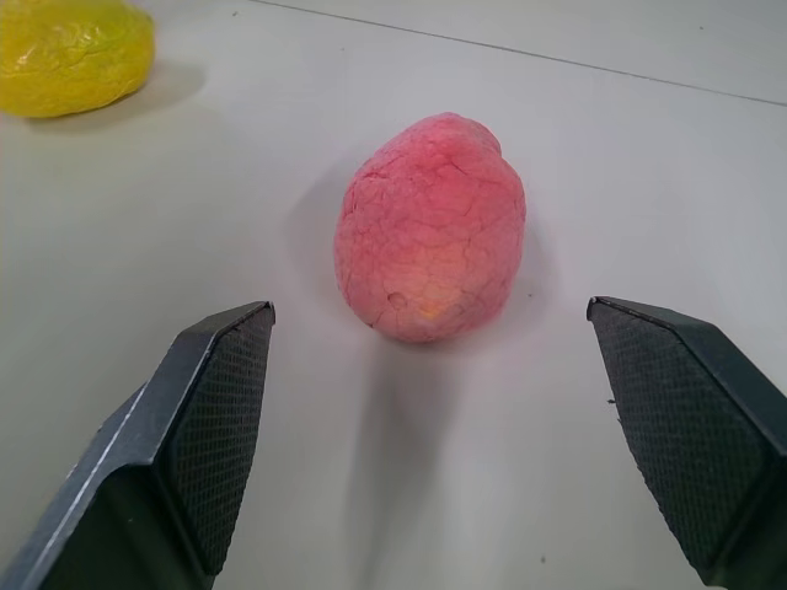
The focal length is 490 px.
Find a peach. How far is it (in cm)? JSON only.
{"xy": [432, 228], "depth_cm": 12.9}
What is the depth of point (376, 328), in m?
0.15
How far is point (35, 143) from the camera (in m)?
0.21
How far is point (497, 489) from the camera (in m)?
0.12
